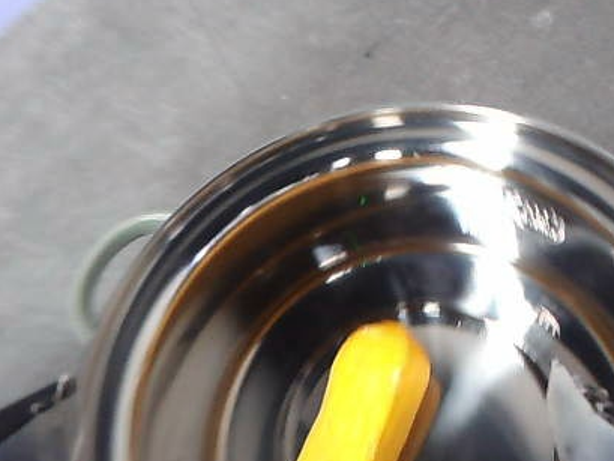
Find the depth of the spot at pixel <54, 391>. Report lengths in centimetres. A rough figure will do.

12cm

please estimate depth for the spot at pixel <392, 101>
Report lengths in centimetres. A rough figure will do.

47cm

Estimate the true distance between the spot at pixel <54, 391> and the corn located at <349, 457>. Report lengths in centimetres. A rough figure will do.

18cm

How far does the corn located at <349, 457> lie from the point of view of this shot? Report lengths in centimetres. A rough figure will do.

27cm

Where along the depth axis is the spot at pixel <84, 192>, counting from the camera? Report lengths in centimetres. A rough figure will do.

50cm

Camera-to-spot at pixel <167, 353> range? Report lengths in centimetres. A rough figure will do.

28cm

